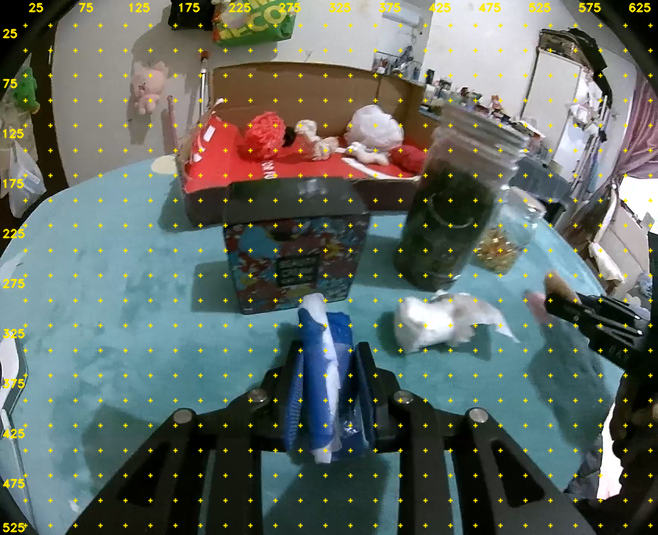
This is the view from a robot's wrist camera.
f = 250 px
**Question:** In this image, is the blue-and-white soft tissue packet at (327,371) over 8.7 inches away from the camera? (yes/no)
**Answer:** No.

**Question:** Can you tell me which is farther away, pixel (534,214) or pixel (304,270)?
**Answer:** Pixel (534,214).

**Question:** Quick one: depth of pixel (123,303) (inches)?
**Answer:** 5 inches.

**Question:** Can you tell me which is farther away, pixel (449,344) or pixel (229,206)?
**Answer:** Pixel (449,344).

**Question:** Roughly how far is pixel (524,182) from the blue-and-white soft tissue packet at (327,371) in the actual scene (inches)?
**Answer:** 51 inches.

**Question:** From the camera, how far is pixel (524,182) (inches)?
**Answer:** 34 inches.

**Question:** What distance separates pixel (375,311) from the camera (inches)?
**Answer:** 6 inches.

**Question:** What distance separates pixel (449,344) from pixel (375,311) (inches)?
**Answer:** 2 inches.

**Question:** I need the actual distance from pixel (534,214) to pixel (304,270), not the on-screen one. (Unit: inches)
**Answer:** 8 inches.

